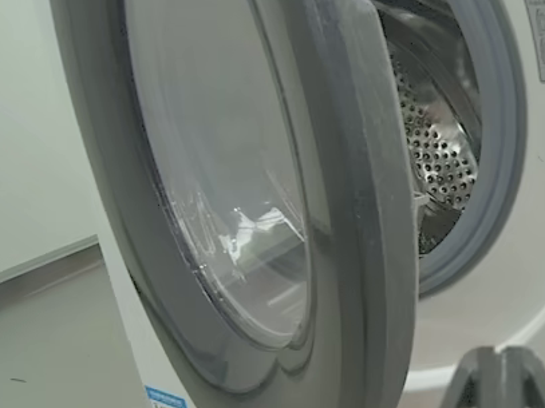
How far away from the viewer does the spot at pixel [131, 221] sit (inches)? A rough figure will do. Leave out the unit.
26
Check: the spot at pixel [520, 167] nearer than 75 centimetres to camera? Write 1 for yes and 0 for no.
1
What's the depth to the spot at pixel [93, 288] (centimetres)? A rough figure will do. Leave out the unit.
164
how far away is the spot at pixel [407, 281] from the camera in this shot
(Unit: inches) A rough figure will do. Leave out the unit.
12
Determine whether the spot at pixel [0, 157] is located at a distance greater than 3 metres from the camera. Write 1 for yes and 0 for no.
0
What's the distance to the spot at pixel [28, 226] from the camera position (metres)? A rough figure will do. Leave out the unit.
1.39
